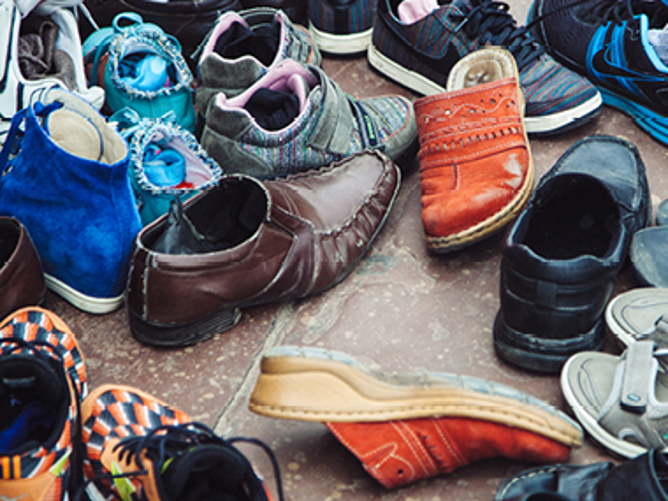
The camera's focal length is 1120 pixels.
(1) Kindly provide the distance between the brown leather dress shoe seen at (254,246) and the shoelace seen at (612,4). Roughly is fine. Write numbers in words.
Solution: Fifty centimetres
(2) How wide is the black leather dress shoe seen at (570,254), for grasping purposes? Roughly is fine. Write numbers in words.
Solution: Nine centimetres
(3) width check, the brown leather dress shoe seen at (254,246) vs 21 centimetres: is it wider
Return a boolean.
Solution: False
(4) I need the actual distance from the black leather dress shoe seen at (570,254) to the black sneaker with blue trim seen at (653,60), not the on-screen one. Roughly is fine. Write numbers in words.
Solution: Twenty-five centimetres
